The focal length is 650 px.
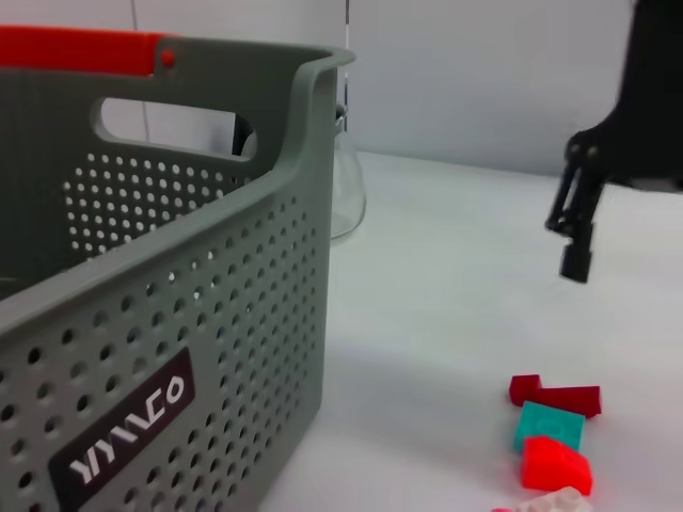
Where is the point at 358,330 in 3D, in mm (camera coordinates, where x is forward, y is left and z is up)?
(449, -17, -48)

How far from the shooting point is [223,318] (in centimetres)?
22.8

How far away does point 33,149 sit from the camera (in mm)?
404

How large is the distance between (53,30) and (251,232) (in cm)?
22.8

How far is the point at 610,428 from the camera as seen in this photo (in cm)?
35.7

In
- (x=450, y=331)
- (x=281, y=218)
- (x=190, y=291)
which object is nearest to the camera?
(x=190, y=291)

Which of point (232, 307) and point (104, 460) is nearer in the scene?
point (104, 460)

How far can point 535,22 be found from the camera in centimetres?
75.7

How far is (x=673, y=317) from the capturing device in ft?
1.545

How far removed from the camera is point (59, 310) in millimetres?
158

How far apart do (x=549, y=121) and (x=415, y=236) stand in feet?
0.984

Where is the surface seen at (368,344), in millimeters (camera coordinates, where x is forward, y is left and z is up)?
(433, -23, -56)

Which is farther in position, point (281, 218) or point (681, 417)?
point (681, 417)

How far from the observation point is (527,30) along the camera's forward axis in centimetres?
76.3

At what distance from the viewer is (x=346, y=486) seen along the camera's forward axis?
315mm

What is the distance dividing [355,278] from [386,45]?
421mm

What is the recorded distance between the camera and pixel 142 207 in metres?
0.399

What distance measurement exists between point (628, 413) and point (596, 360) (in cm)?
5.4

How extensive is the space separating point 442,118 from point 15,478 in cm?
75.1

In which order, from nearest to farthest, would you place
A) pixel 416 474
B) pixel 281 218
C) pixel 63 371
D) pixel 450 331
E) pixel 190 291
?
pixel 63 371
pixel 190 291
pixel 281 218
pixel 416 474
pixel 450 331

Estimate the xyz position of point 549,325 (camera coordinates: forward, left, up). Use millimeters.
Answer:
(458, -151, -46)

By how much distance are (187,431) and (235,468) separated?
1.85 inches

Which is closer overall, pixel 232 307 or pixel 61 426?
pixel 61 426
